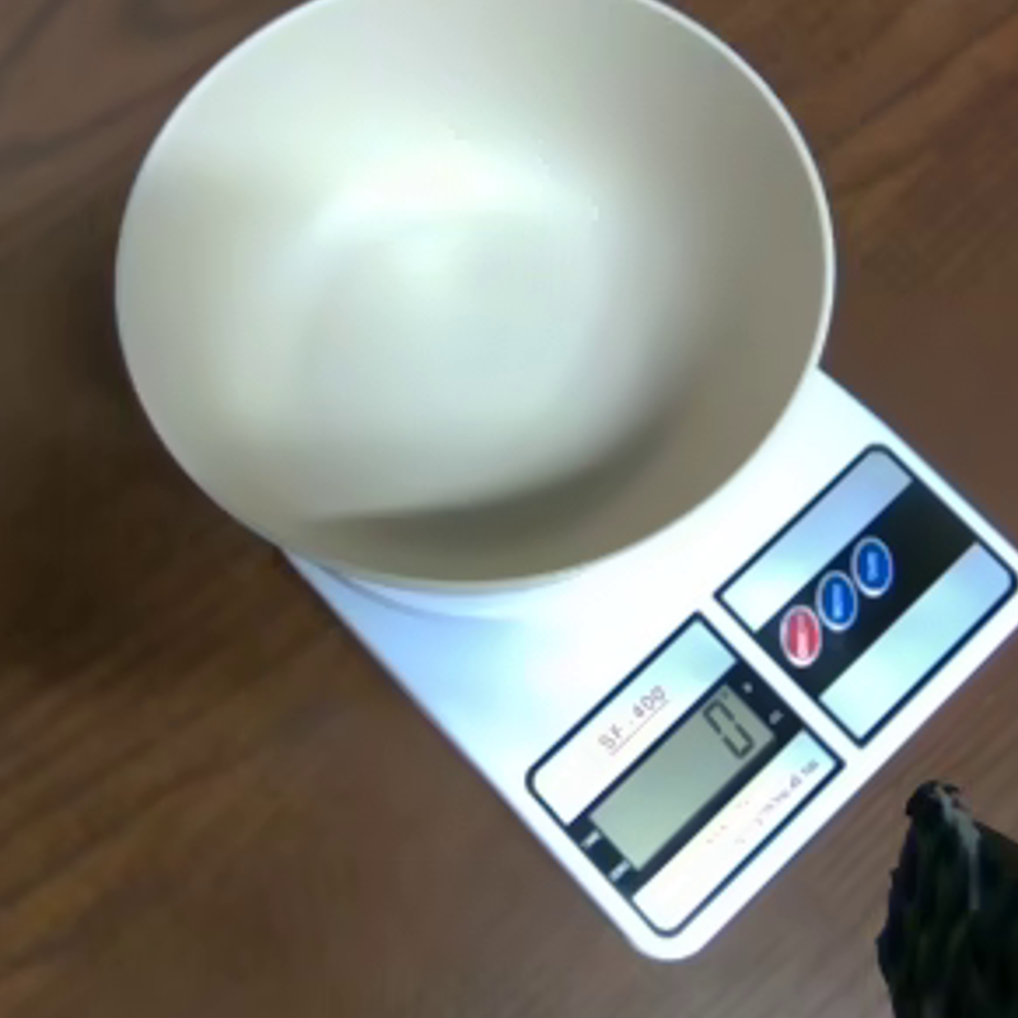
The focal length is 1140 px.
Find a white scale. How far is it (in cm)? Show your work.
Location: (680, 697)
Edge pixels: (481, 769), (873, 416)
Size in pixels = √((873 - 481)² + (769 - 416)²) = 528 px
Physical size ≈ 15.3 cm
Distance from the camera = focal length × physical size / size in pixels = 1140 × 15.3 / 528 = 33.0 cm
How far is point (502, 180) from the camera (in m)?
0.34
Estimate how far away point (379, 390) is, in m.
0.33
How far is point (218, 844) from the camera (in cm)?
32.6
